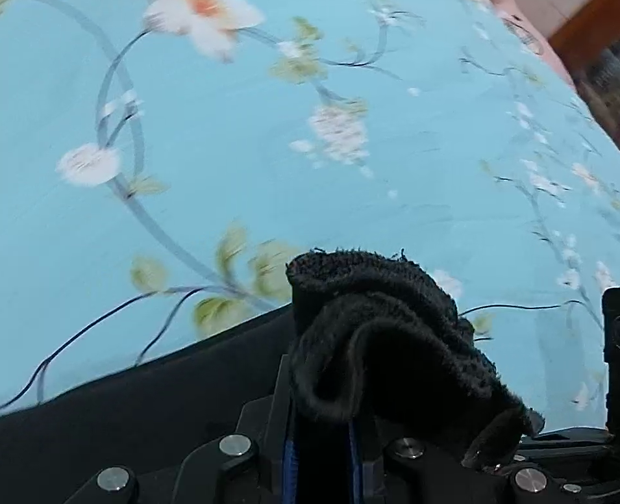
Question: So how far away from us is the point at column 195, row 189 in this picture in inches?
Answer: 8.7 inches

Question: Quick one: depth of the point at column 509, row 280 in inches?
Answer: 12.2 inches

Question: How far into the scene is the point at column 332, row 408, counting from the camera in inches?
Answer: 3.2 inches

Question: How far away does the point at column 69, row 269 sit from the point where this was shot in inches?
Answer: 6.6 inches

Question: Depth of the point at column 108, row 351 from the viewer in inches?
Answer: 6.4 inches

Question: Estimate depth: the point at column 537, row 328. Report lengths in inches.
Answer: 11.9 inches

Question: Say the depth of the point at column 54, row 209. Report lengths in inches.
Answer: 7.0 inches

